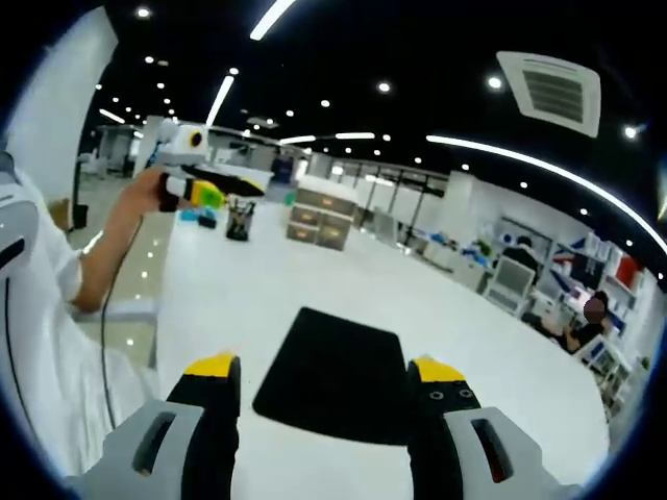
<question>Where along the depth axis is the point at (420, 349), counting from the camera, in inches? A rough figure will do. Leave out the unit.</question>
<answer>15</answer>
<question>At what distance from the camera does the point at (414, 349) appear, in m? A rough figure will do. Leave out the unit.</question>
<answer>0.38</answer>
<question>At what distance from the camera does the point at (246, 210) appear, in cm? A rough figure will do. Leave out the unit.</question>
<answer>67</answer>
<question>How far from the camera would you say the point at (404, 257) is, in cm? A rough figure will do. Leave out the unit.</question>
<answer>112</answer>
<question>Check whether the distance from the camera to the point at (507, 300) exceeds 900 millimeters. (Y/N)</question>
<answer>Y</answer>
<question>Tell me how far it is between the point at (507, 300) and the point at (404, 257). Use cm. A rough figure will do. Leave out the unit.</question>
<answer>157</answer>
